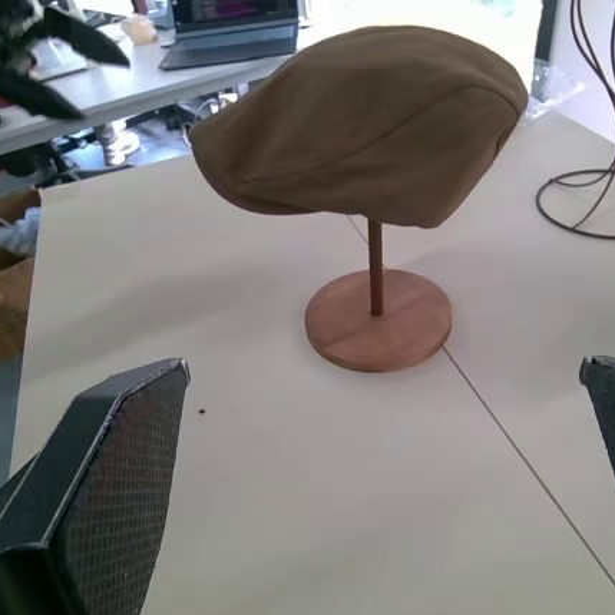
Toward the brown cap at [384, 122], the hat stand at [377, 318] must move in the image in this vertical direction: up.
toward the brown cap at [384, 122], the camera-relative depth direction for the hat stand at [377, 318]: closer
